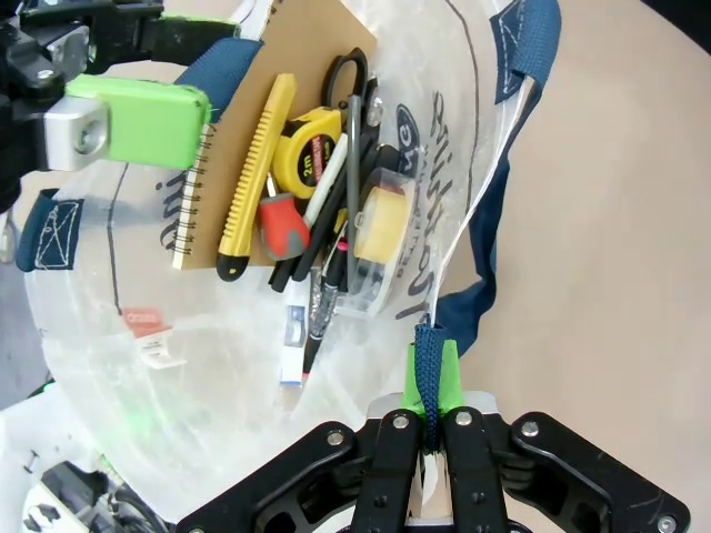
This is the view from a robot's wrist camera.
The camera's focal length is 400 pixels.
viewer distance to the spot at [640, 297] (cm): 30.3
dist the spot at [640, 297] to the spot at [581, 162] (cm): 13.3
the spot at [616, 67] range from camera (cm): 29.7
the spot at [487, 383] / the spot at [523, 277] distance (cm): 9.8
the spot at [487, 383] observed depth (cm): 33.5
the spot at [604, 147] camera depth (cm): 30.6
